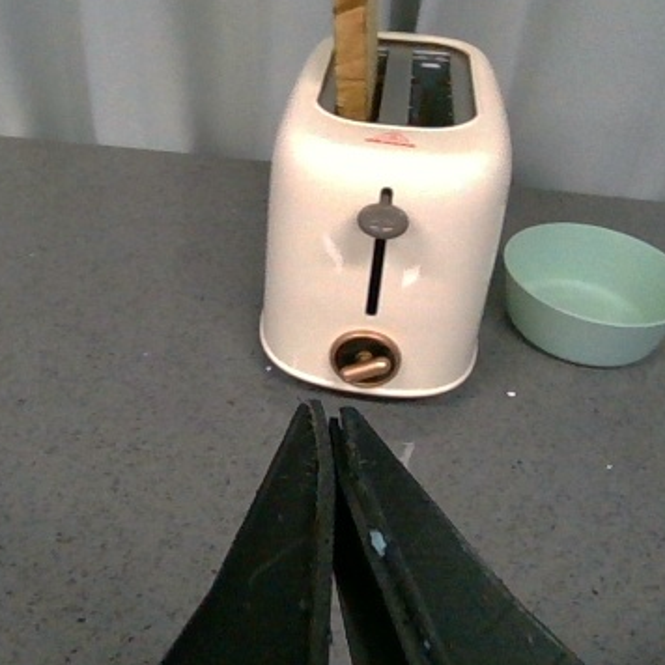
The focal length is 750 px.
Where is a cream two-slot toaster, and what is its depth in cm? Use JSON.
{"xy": [387, 206], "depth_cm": 35.1}
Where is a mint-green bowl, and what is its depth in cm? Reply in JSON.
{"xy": [594, 296], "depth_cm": 53.9}
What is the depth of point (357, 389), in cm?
42.7
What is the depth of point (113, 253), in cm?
58.7
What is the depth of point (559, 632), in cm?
32.7
